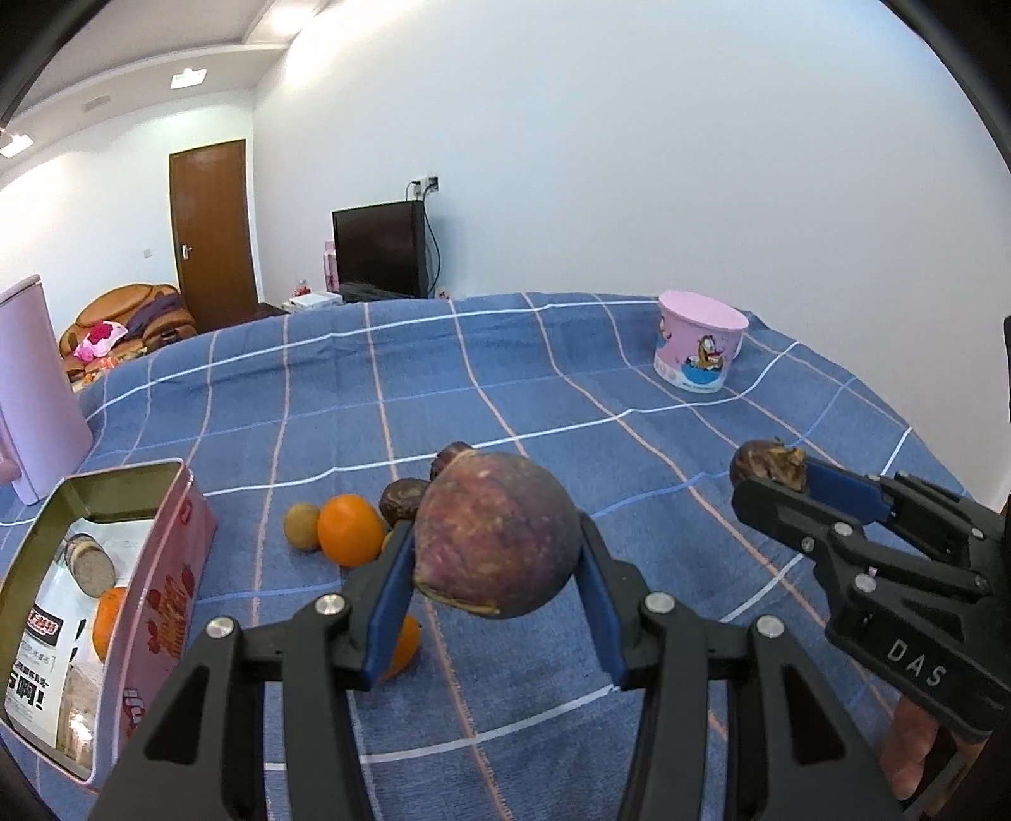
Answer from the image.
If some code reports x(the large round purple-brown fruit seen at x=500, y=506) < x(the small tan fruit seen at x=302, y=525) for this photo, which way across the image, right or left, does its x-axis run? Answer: Left
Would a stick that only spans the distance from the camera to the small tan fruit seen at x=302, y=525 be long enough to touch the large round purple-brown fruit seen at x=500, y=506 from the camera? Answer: Yes
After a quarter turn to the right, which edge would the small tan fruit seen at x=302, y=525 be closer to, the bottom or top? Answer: Top
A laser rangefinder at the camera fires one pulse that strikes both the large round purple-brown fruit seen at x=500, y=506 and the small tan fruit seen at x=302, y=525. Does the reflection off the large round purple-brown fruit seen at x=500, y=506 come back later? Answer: No
